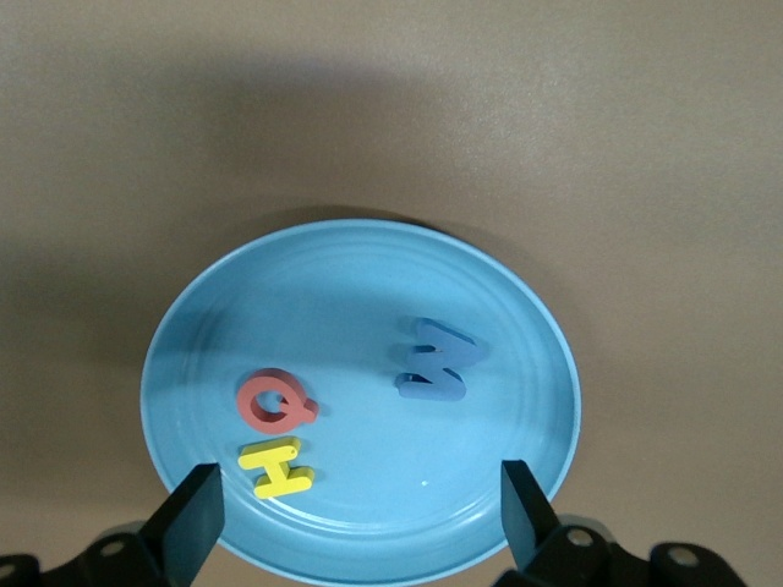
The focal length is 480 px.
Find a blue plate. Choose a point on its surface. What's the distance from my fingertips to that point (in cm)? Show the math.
Where the fingertips would meet: at (363, 467), depth ≈ 16.4 cm
Blue plate: at (319, 300), depth ≈ 21.4 cm
Ahead = object depth - fingertip depth = 21.4 - 16.4 = 5.0 cm
Right of the fingertips ≈ -2.3 cm
Down from the fingertips ≈ -5.8 cm
Distance = √(ahead² + right² + down²) = √(5.0² + (-2.3)² + (-5.8)²) = 8.0 cm
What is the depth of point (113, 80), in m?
0.186
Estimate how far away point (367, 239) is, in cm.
19.7
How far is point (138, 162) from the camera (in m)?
0.197
